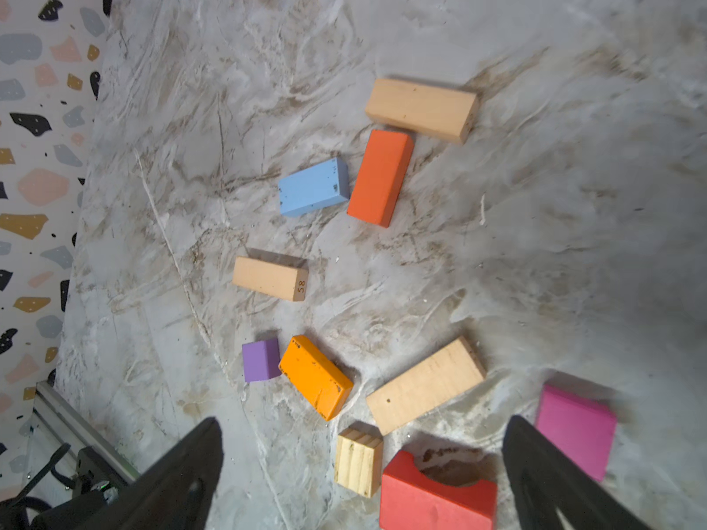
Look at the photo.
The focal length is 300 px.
Question: In this picture, how far from the camera is the spot at (378,21)? Roughly is fine.
Answer: 0.23 m

Question: Find the distance between the spot at (166,184) and the camera. Roughly is fine.
Answer: 0.37 m

Question: Distance of the spot at (133,255) from the lens? Roughly is fine.
Answer: 0.40 m

Question: Need depth of the spot at (251,67) from the camera. Roughly is fine.
Answer: 0.31 m

Question: Camera-to-spot at (401,355) range? Roughly is fine.
Answer: 0.20 m

Question: Depth reading at the spot at (408,55)? Roughly is fine.
Answer: 0.22 m

